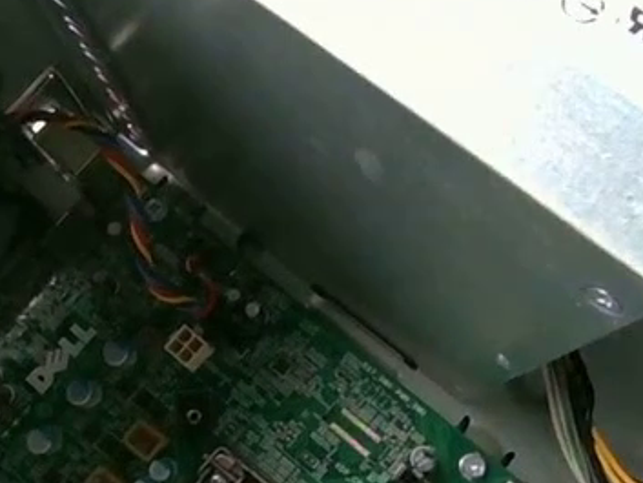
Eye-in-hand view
[request] 16 cm — is the spot at (230, 24) closer than that to the camera?
[reply] yes
[request] What's the depth to the spot at (416, 292) (centimetres)? No need to be exact.
[reply] around 17 cm
[request] Find the distance between the spot at (536, 31) and the camera. Report lengths in centimetres. No need to be exact.
[reply] around 10 cm
[request] If you measured straight from the spot at (490, 374) to the spot at (68, 13) with a ruler, what would you get (centimetres)? No need to be exact.
[reply] around 14 cm
[request] In the actual world, the spot at (598, 42) is how far from the spot at (230, 24) (centimetres)? No need to be exact.
[reply] around 5 cm
[request] If I'm looking through this camera, how far away is the spot at (490, 374) (centimetres)? No need to be exact.
[reply] around 18 cm
